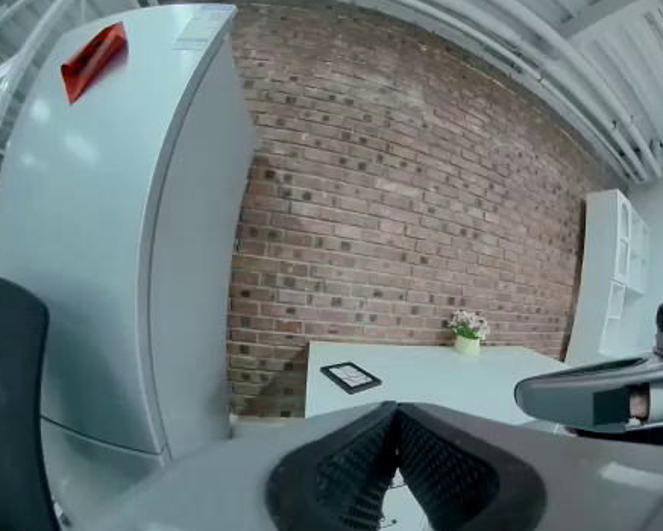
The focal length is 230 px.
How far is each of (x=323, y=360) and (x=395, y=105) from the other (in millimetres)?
1134

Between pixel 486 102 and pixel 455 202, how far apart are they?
0.726 m

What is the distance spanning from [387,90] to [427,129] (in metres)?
0.269

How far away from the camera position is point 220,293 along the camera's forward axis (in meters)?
0.744

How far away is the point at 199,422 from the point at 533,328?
1.694 meters

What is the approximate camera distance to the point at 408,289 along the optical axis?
95.6cm

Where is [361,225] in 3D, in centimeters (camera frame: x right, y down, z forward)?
(12.0, -16.6, 93.8)

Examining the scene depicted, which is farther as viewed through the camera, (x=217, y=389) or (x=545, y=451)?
(x=217, y=389)

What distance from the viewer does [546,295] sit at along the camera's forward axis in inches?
41.20

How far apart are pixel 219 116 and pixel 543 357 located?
161.0cm

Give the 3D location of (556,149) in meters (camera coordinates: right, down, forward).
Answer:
(1.522, -0.916, 1.071)

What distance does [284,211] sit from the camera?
91.2cm

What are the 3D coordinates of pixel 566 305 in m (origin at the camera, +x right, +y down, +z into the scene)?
(1.647, 0.250, 1.071)

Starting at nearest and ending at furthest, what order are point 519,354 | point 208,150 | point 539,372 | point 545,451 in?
point 545,451, point 208,150, point 539,372, point 519,354

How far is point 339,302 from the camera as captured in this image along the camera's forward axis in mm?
928

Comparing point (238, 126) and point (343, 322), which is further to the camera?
point (343, 322)

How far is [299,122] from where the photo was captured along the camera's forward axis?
3.005 feet

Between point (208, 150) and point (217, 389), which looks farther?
point (217, 389)

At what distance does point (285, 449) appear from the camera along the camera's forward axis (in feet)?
0.196

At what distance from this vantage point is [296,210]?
91.5 cm

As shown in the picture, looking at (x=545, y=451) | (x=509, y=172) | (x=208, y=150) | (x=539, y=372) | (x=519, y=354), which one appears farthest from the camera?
(x=509, y=172)

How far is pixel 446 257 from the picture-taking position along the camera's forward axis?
97.4 centimetres

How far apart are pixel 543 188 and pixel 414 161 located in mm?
958
